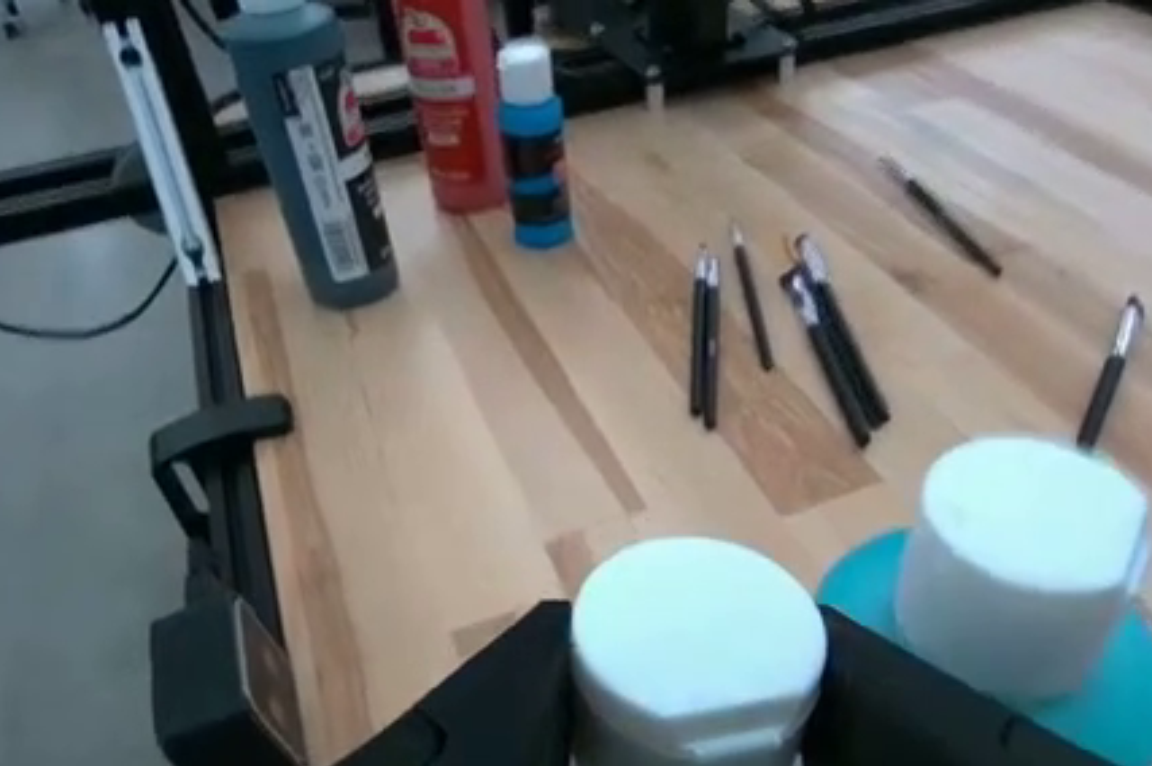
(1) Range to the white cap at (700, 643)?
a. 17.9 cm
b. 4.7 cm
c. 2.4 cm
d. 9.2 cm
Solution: d. 9.2 cm
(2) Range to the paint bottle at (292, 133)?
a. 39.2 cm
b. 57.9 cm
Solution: a. 39.2 cm
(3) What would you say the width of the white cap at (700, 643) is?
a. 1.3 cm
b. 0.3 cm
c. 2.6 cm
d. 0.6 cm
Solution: c. 2.6 cm
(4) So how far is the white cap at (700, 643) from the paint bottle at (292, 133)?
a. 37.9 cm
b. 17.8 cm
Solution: a. 37.9 cm
